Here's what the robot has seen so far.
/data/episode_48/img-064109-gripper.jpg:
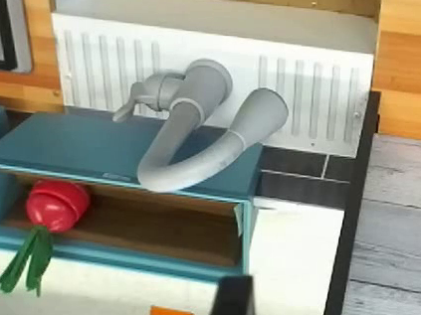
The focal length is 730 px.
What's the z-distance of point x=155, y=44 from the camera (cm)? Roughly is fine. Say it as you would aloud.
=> Seventy-seven centimetres
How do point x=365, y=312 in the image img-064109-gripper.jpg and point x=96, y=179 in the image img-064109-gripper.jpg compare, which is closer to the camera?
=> Point x=365, y=312 in the image img-064109-gripper.jpg
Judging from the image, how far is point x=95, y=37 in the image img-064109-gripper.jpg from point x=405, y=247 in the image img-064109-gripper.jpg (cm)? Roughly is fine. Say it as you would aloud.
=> Forty centimetres
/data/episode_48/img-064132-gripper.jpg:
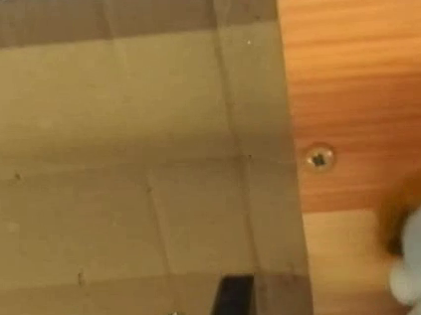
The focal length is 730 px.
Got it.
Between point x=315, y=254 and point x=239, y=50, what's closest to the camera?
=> Point x=315, y=254
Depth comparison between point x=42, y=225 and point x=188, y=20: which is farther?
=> Point x=42, y=225
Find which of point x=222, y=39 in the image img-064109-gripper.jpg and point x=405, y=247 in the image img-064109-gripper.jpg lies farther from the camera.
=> Point x=222, y=39 in the image img-064109-gripper.jpg
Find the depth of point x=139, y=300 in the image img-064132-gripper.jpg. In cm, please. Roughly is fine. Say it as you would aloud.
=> Thirty-two centimetres
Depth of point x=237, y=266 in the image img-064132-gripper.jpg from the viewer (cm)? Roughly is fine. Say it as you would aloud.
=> Thirty-one centimetres
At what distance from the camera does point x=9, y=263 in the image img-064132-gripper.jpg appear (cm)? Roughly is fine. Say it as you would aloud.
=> Thirty-three centimetres
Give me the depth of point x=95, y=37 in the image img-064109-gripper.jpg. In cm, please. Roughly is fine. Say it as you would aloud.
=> Eighty centimetres
